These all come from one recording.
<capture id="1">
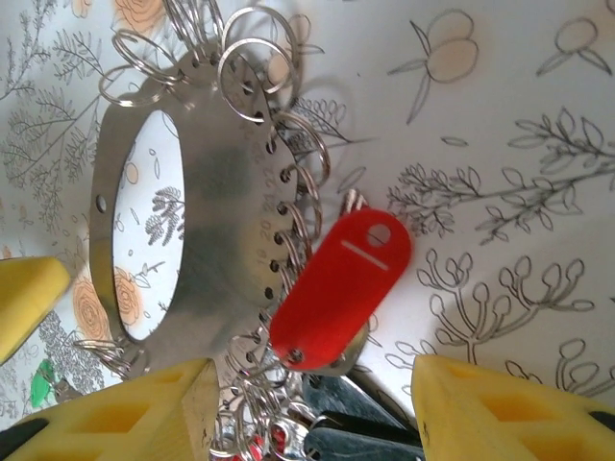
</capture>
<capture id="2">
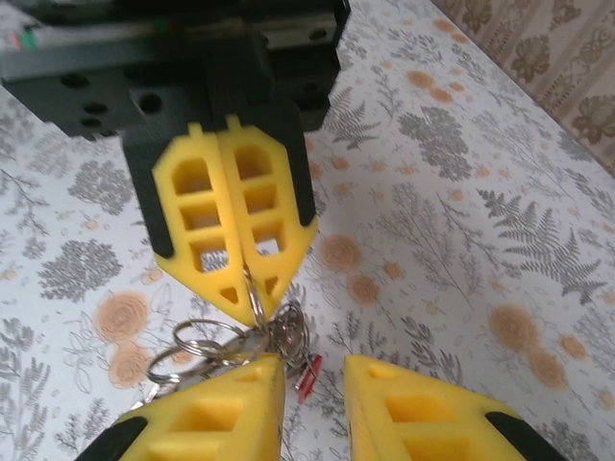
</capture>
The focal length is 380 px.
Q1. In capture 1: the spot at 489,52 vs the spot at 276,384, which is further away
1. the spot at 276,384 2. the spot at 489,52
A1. 1

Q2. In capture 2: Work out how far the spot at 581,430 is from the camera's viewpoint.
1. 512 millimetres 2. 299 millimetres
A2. 2

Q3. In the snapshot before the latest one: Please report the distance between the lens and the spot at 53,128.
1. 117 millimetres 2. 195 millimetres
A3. 2

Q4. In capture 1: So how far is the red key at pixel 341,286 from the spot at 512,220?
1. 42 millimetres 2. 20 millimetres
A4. 1

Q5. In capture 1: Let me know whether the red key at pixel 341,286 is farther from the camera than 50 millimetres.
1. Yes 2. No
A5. 1

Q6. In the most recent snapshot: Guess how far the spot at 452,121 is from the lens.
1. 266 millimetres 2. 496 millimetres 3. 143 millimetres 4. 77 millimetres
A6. 2

